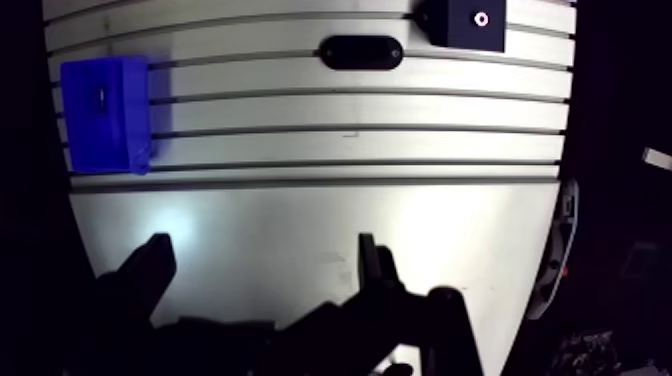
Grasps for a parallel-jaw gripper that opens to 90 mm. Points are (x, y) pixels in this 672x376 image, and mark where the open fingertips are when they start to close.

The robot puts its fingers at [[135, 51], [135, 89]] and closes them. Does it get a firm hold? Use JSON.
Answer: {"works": false, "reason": "finger_hits_object"}

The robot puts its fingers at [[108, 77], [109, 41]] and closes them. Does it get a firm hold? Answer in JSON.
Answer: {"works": true}

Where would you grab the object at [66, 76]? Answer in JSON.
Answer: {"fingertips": [[119, 95], [151, 94]]}

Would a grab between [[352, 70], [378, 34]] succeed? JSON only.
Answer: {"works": false, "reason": "too_narrow"}

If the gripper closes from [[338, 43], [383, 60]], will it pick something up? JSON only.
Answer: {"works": false, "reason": "too_narrow"}

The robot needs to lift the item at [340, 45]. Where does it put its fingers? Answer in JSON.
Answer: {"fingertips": [[361, 26], [362, 77]]}

